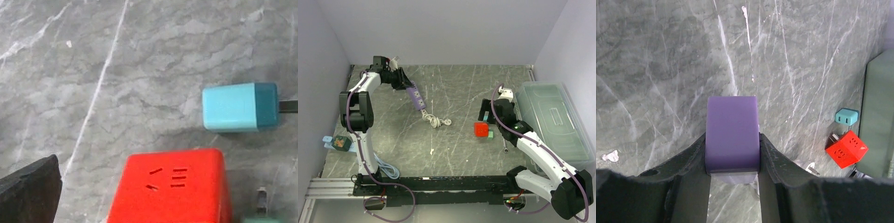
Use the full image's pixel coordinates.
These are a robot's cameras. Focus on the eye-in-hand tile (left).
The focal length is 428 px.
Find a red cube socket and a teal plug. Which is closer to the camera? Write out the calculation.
Red cube socket: at (171, 220), depth ~ 21.3 cm
Teal plug: at (239, 107), depth ~ 25.2 cm
Compare the depths: 21.3 < 25.2
Answer: red cube socket
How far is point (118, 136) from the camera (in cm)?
30.4
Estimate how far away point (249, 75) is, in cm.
29.5
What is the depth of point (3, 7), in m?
0.33
